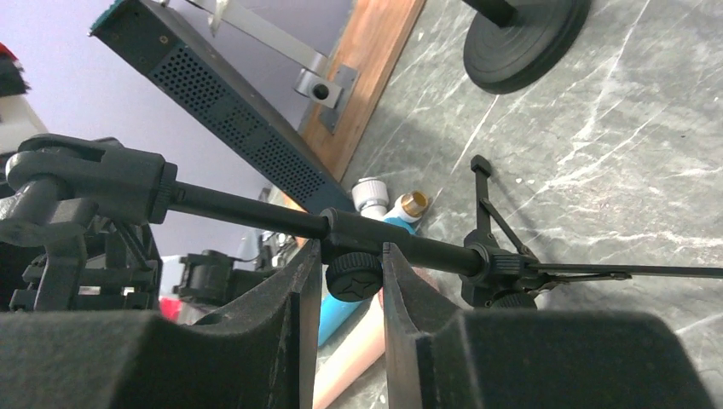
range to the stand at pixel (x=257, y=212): 15.1cm
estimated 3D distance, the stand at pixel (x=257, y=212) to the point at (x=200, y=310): 51.2cm
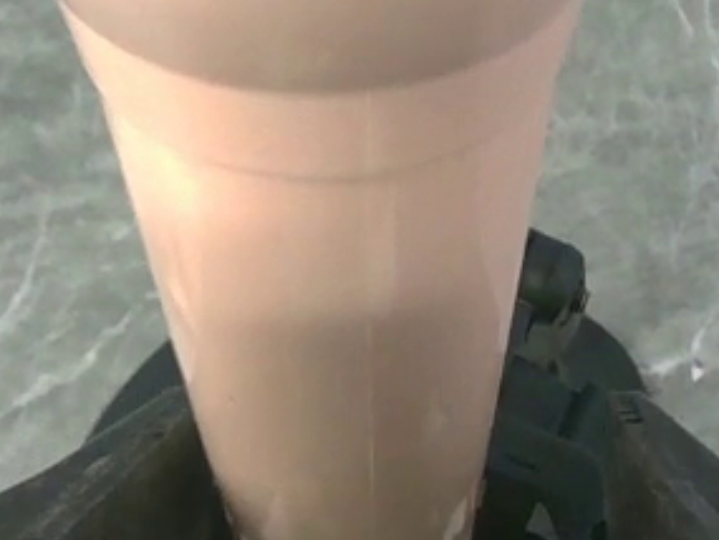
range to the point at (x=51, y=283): 50.6cm
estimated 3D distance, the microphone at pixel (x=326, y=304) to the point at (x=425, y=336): 1.1cm
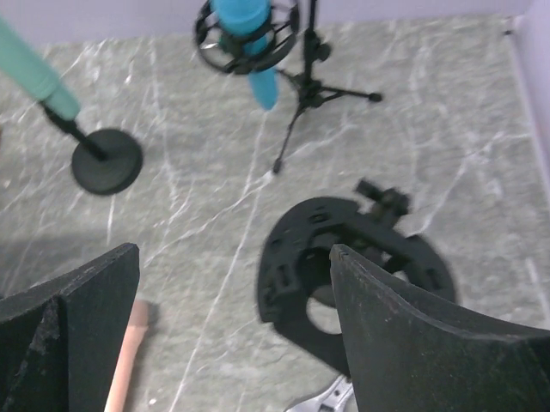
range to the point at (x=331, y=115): 56.7cm
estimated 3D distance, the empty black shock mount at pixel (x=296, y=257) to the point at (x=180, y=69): 51.3cm
